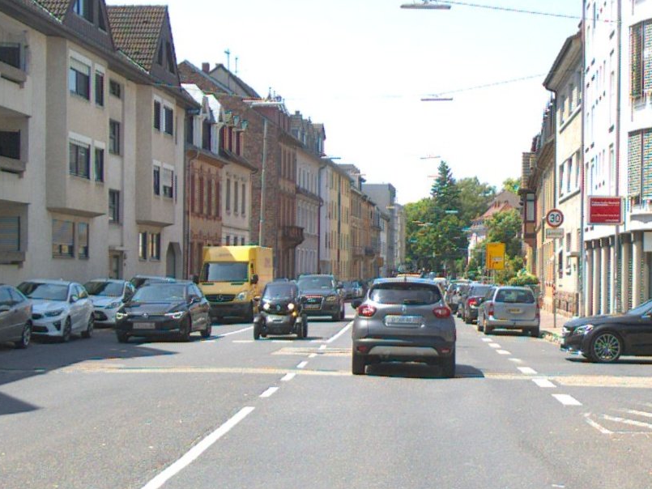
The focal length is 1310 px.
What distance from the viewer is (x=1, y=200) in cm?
4415

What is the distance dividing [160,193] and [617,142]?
2718cm

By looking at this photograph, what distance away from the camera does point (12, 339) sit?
1167 inches

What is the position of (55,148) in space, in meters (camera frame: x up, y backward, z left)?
(3.19, -46.69, 9.43)

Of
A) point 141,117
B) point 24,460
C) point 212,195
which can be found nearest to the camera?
point 24,460

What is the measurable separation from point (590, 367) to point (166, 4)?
4105 cm

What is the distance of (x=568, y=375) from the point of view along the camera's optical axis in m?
21.6

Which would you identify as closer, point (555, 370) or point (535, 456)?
point (535, 456)

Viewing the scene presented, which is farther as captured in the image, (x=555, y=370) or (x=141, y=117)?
(x=141, y=117)

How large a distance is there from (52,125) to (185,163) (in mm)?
20697

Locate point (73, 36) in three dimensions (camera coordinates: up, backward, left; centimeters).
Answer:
(698, -4718, 888)

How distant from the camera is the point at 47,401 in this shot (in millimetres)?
16482

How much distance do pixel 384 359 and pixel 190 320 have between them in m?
12.2

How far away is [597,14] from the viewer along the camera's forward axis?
44206 mm

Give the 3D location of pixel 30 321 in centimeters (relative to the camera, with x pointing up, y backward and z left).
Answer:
(-169, -3070, 678)

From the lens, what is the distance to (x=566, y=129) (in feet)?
181

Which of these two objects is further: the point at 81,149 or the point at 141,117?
the point at 141,117

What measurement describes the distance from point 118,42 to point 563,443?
49.5 metres

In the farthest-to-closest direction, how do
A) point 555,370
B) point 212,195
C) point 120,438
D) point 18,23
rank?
point 212,195 > point 18,23 > point 555,370 > point 120,438

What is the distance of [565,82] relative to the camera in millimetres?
55202

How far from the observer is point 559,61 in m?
53.0

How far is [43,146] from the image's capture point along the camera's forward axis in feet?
152

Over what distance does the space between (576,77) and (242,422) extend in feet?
131
